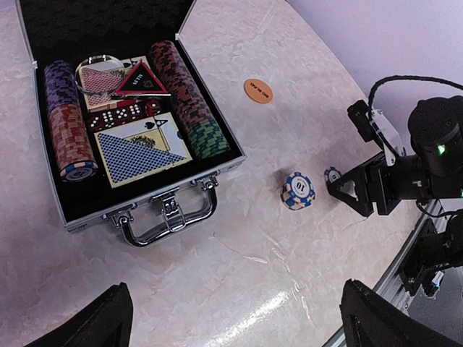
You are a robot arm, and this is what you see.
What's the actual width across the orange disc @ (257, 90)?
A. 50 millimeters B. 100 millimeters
A
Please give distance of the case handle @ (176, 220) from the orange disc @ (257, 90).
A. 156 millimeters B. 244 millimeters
B
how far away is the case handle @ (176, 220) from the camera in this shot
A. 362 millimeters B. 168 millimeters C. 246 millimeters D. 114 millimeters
C
